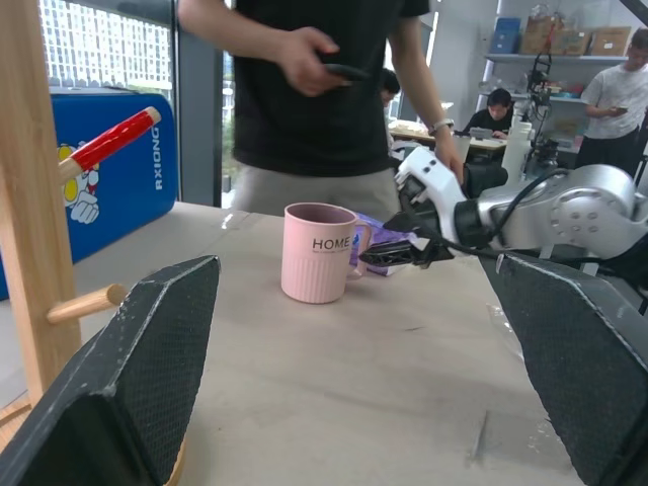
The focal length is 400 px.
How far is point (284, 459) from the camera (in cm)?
24.7
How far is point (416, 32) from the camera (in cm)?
86.9
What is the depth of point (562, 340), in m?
0.076
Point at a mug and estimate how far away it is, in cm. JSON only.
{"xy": [317, 253], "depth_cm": 40.4}
